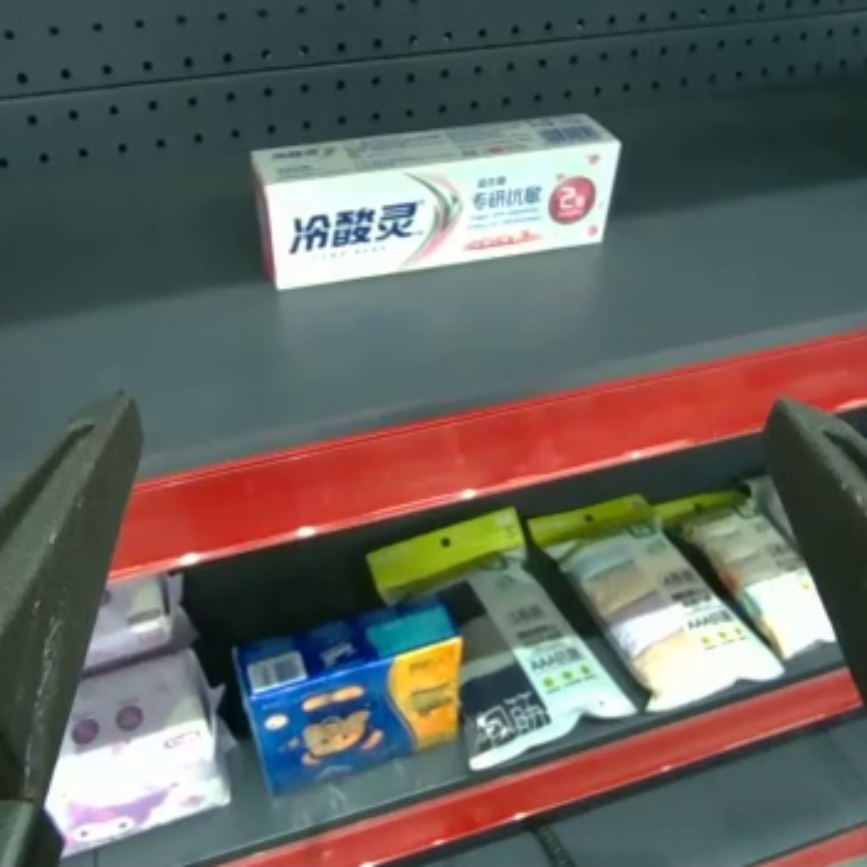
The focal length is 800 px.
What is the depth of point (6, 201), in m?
0.52
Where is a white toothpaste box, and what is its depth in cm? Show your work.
Pixel: (435, 203)
Endpoints: (262, 221), (616, 169)
Span in the image = √((616 - 262)² + (221 - 169)²) = 358 px
Real span ≈ 19.3 cm
Depth = focal length × real span / span in the image = 800 × 19.3 / 358 = 43.1 cm
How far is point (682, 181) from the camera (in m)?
0.52
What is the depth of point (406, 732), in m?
0.64
